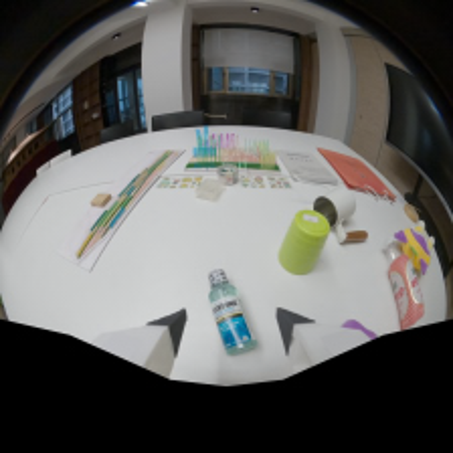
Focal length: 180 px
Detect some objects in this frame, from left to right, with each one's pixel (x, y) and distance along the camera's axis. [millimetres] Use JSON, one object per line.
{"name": "wooden block", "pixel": [102, 199], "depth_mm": 416}
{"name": "black chair", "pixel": [124, 130], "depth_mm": 1447}
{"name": "sticker sheet", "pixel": [166, 180], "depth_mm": 497}
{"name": "black chair", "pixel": [183, 118], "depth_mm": 1241}
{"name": "small glass jar", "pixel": [227, 174], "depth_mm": 446}
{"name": "blue mouthwash bottle", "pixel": [235, 334], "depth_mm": 171}
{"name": "sticker sheet", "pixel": [245, 180], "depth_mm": 482}
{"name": "black chair", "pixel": [261, 118], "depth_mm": 1372}
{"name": "sticker sheet", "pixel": [276, 180], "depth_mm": 486}
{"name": "green cylindrical container", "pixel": [308, 233], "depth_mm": 217}
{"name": "orange folder", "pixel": [354, 172], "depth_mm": 558}

